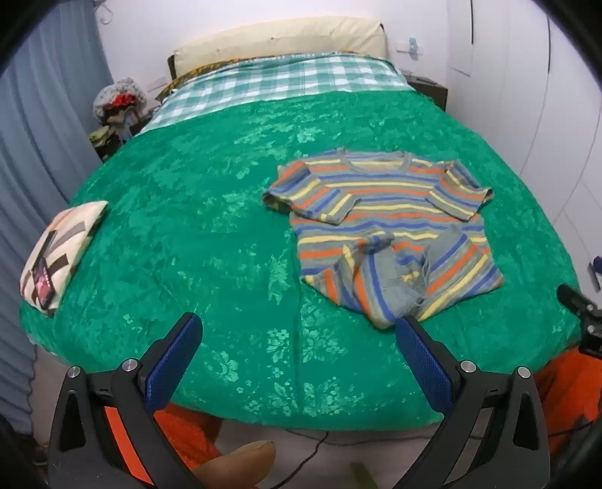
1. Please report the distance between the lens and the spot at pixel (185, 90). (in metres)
about 1.2 metres
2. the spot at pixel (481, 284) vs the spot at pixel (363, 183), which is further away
the spot at pixel (363, 183)
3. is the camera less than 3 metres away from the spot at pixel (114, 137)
yes
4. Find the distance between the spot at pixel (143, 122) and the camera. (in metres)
about 1.5 metres
